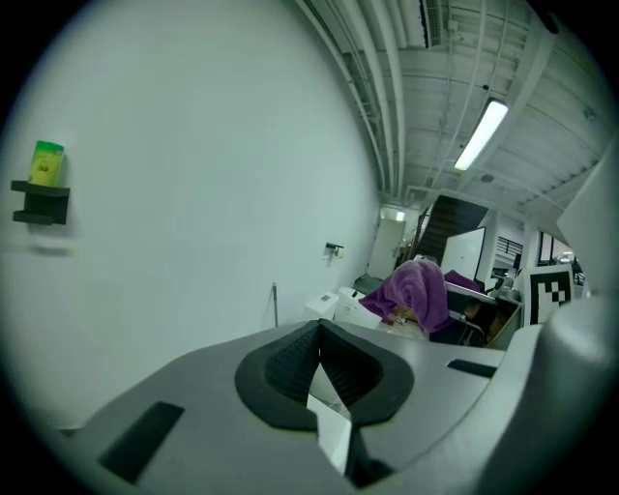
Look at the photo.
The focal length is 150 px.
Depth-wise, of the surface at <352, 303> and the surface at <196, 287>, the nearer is the surface at <196, 287>.
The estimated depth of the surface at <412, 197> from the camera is 3.15 m.
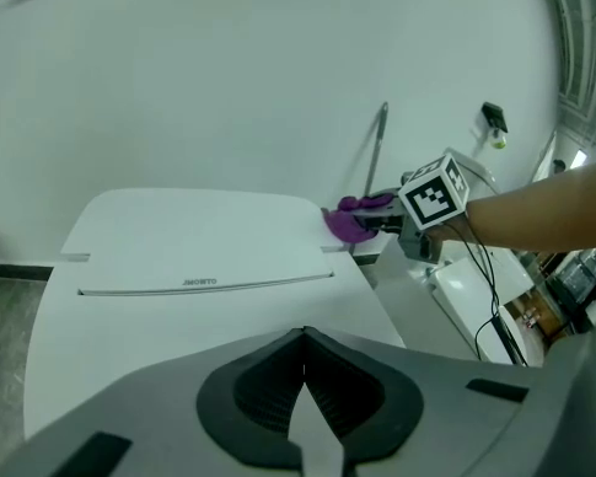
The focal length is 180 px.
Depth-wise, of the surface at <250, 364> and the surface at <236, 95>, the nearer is the surface at <250, 364>.
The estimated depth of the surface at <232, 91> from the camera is 0.35 m.
